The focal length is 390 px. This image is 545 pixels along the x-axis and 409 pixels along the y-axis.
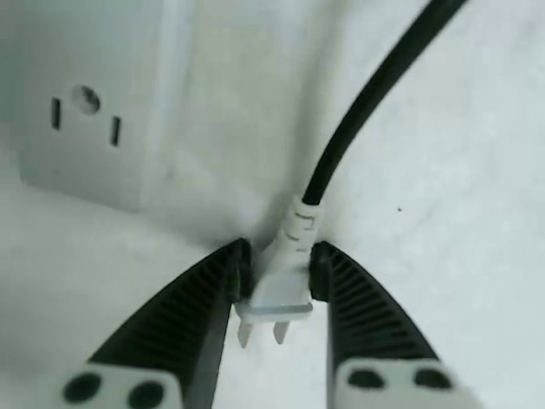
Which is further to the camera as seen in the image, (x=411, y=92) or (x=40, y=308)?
(x=40, y=308)

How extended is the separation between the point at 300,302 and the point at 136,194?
0.059 m

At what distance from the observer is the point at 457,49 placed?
8.5cm

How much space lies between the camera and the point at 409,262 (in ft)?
0.385

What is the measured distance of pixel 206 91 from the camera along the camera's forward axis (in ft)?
0.308

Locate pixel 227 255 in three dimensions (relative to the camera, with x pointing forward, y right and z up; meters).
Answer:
(0.113, -0.013, -0.015)

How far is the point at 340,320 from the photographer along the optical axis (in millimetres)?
93

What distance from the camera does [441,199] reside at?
0.105m

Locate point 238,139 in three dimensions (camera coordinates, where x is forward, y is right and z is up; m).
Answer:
(0.100, -0.009, 0.017)

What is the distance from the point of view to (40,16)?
82mm

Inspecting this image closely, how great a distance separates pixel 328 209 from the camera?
110 millimetres

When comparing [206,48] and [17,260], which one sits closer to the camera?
[206,48]

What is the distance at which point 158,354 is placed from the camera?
0.277ft

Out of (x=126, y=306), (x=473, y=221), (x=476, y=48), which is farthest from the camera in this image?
(x=126, y=306)

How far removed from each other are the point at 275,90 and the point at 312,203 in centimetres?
3.0

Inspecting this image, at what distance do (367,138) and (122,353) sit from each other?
0.075m

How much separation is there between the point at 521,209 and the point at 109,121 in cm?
10.8
